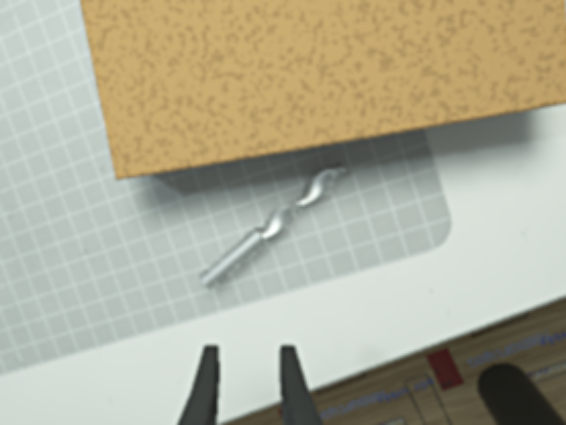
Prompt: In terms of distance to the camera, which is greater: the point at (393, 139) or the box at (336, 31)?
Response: Given the point at (393, 139) and the box at (336, 31), the farther one from the lens is the point at (393, 139).

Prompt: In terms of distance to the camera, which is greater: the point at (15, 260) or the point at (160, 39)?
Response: Given the point at (15, 260) and the point at (160, 39), the farther one from the lens is the point at (15, 260).

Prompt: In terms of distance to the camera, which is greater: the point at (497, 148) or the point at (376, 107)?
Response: Given the point at (497, 148) and the point at (376, 107), the farther one from the lens is the point at (497, 148).

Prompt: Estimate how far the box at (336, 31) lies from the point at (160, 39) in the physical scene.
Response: A string stretched from the point at (160, 39) to the box at (336, 31) would measure 0.055 m.

